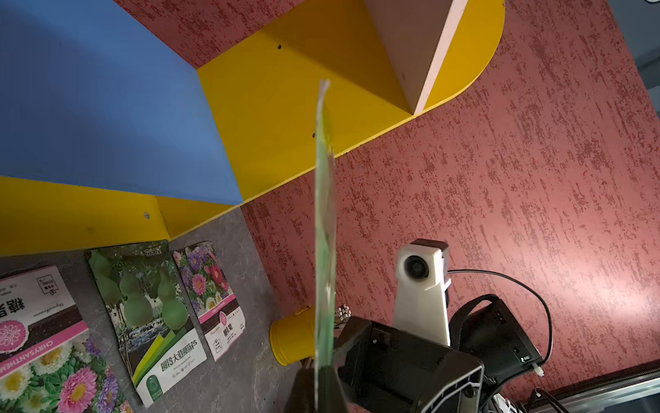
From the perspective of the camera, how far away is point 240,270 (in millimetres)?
595

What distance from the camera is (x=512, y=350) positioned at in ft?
0.861

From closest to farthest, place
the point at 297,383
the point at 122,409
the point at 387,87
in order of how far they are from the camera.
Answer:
the point at 297,383
the point at 122,409
the point at 387,87

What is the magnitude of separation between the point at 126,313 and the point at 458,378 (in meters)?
0.346

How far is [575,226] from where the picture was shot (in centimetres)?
67.7

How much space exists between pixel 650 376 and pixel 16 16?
43.98 inches

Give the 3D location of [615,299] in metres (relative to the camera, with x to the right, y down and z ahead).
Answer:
(0.651, 0.201, 0.669)

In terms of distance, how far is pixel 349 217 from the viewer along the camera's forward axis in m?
0.743

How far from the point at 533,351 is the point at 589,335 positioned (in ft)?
2.014

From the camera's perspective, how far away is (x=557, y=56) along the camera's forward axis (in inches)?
26.60

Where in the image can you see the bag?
(323,233)

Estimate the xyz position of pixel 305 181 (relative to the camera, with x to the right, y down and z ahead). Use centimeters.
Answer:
(-6.7, -6.2, 75.5)

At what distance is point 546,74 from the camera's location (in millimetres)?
680

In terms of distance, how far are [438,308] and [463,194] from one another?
533mm

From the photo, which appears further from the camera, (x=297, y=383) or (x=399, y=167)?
(x=399, y=167)

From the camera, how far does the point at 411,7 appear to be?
0.250m

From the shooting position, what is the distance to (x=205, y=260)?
48.9 cm

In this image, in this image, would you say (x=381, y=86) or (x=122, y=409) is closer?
(x=122, y=409)
